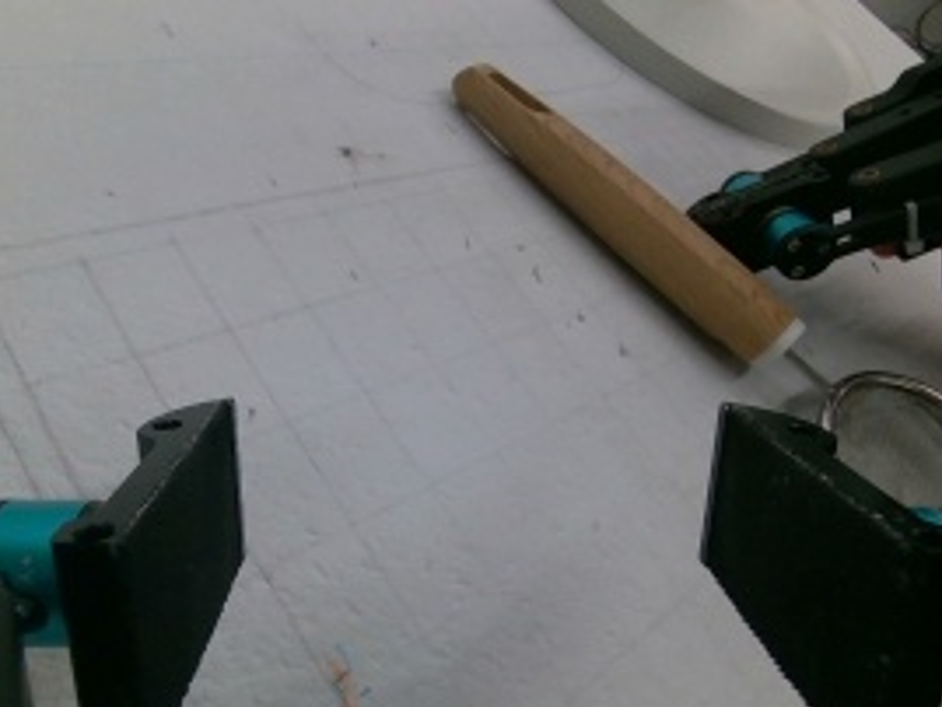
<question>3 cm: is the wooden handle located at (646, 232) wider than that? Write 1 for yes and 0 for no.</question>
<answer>0</answer>
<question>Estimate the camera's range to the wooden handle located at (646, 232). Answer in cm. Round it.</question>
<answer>~21 cm.</answer>
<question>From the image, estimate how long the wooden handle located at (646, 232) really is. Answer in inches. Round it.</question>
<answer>~5 in.</answer>
